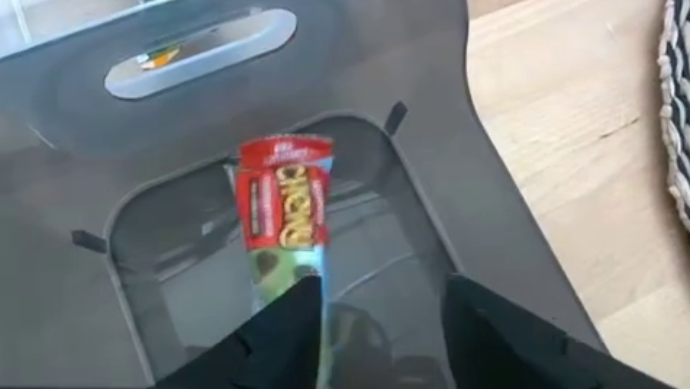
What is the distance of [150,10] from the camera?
4.60 inches

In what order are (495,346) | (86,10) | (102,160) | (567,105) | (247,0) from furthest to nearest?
(567,105) > (86,10) > (102,160) > (247,0) > (495,346)

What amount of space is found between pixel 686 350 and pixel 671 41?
0.151 metres

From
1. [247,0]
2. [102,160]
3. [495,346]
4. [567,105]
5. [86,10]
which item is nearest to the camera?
[495,346]

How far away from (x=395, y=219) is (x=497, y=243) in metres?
0.048

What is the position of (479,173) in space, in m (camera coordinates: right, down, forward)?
(0.060, -0.009, 0.215)

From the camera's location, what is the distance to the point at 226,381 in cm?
5.8

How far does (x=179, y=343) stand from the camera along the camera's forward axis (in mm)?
170

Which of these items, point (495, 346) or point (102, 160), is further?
point (102, 160)

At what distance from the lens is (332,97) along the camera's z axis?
0.193 m

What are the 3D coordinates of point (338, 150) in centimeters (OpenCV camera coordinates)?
(-0.3, -1.9, 20.3)

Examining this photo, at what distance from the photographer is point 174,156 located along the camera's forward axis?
0.612ft

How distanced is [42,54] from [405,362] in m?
0.157

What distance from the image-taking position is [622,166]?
0.754 feet

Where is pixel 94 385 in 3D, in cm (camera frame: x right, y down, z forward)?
(-9.0, 6.8, 16.1)

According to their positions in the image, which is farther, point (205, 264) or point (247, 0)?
point (205, 264)

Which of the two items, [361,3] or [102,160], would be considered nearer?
[361,3]

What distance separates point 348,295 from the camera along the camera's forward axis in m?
0.186

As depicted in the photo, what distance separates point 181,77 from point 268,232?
5.9 centimetres

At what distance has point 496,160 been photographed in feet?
0.719

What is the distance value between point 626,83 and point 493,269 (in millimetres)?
125

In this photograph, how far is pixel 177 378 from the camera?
60 mm

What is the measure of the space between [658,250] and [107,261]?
0.785 feet
